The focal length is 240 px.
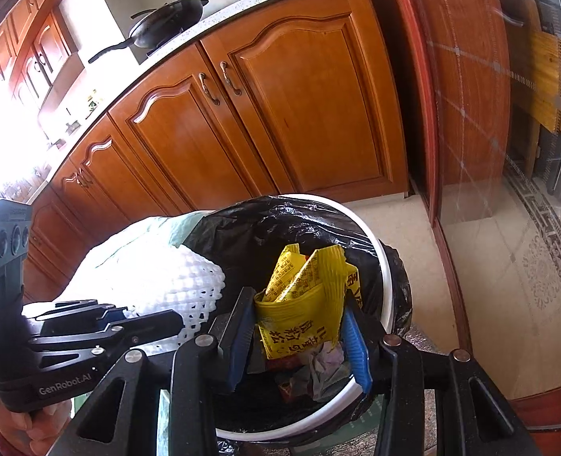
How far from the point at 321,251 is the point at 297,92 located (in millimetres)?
609

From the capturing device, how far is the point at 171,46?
48.5 cm

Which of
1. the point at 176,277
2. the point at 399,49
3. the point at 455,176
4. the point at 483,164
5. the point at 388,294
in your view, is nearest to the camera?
the point at 388,294

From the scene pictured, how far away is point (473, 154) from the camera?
1.008 ft

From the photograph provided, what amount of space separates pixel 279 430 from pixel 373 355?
0.076m

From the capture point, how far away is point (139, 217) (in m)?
1.095

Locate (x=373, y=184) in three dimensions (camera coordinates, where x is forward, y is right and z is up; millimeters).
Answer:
(783, 316, 150)

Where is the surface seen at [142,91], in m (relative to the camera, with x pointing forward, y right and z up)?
(0.608, -0.452, 0.441)

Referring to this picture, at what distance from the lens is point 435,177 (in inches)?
22.40

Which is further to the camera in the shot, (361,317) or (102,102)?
(102,102)

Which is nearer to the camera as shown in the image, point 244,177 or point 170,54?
point 170,54

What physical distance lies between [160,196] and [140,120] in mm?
361

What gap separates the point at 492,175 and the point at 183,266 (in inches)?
15.95

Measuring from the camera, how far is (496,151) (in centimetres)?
22.3

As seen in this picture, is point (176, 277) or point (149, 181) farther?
point (149, 181)

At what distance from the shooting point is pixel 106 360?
88mm

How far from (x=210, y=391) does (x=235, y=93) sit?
705 mm

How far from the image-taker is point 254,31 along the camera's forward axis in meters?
0.470

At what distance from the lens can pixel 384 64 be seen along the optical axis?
0.482 metres

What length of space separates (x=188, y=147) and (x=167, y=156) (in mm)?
110

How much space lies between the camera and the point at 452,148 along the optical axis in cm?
40.4

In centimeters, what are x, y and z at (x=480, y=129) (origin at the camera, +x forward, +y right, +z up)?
(25.4, 30.0, 15.2)

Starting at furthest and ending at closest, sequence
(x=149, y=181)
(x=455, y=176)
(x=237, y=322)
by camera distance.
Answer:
(x=149, y=181) > (x=455, y=176) > (x=237, y=322)
